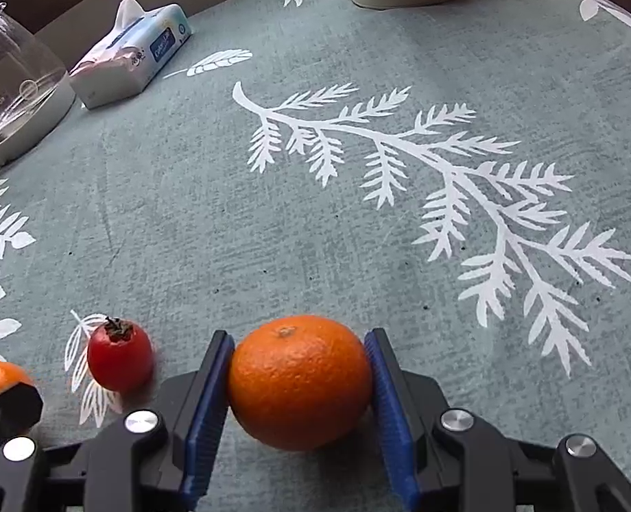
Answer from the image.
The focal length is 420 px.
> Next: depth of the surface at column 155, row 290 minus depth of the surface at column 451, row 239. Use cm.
The surface at column 155, row 290 is farther by 3.5cm.
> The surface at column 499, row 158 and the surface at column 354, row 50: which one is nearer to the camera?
The nearer one is the surface at column 499, row 158.
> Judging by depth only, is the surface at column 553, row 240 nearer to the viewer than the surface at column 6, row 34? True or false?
True
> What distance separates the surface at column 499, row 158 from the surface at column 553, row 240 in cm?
About 5.0cm.
